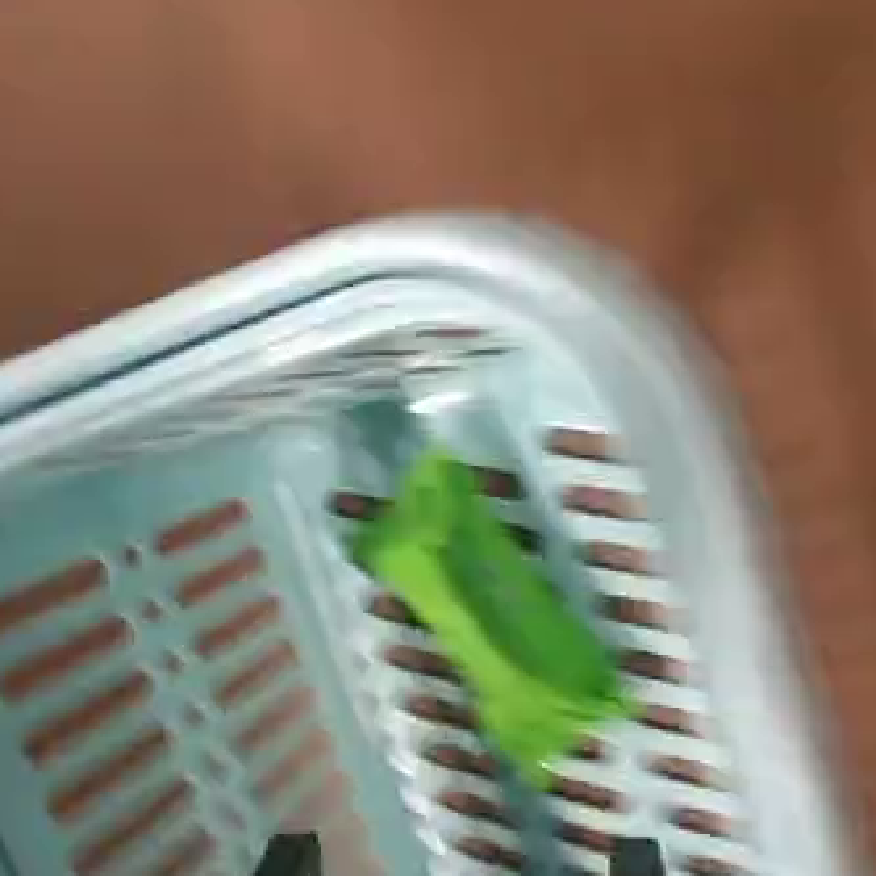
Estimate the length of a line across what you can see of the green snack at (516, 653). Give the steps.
Real span ≈ 10.7 cm
Edges: (398, 495), (581, 740)
Apparent span = √((581 − 398)² + (740 − 495)²) = 306 px
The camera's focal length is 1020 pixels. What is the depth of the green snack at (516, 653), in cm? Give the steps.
Depth = focal length × real span / apparent span = 1020 × 10.7 / 306 = 35.7 cm
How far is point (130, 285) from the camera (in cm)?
39.2
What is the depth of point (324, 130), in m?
0.35
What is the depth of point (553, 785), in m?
0.39
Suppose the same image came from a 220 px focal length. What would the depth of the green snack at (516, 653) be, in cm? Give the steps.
Depth = focal length × real span / apparent span = 220 × 10.7 / 306 = 7.7 cm
